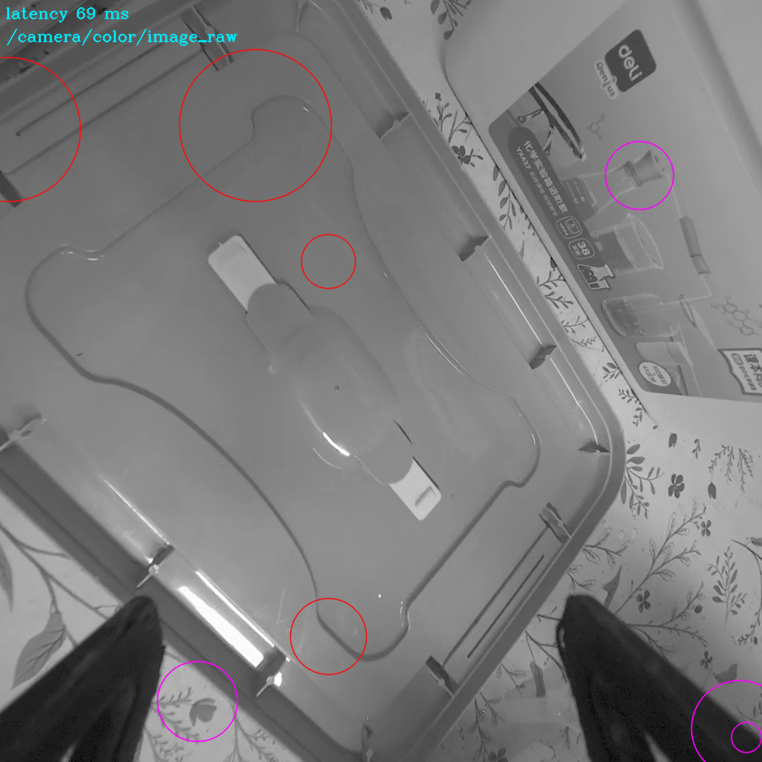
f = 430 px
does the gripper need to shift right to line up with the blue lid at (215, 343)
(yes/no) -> no
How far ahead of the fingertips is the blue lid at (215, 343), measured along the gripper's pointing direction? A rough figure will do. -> 0.12 m
